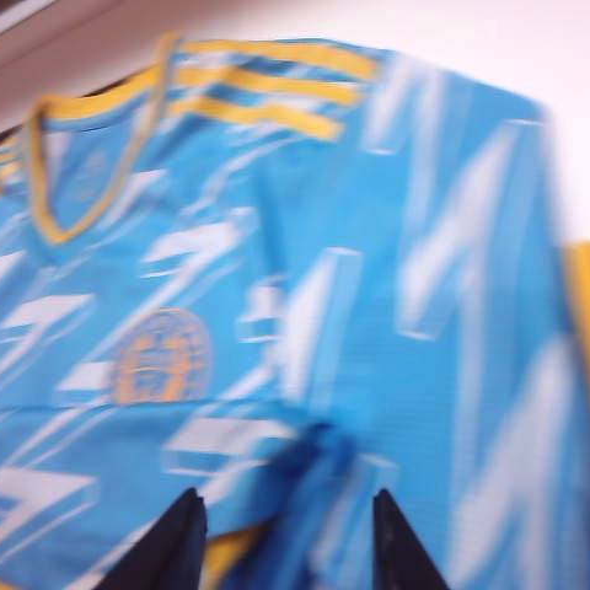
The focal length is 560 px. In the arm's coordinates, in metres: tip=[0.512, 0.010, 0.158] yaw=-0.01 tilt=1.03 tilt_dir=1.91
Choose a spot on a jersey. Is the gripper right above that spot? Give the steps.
Jersey: pixel (294, 236)
Going straight down, the gripper lands at: (490, 519)
Gap right in the image ≈ -0.084 m
Gap up in the image ≈ 0.126 m
Image right, in the arm's axes = (cos(yaw), sin(yaw)) = (cos(-0.01), sin(-0.01)) = (1.000, -0.010)
Image up, in the arm's axes = (-sin(yaw), cos(yaw)) = (0.010, 1.000)
Move = gap right * image right + gap up * image up = -0.084 * (1.000, -0.010) + 0.126 * (0.010, 1.000) = (-0.083, 0.127) m
New position = tip + move = (0.512, 0.010) + (-0.083, 0.127) = (0.429, 0.137) m
Length of the move = sqrt((-0.083)^2 + 0.127^2) = 0.152 m
Lined up (within 0.02 m)? 0.152 >= 0.02, so no
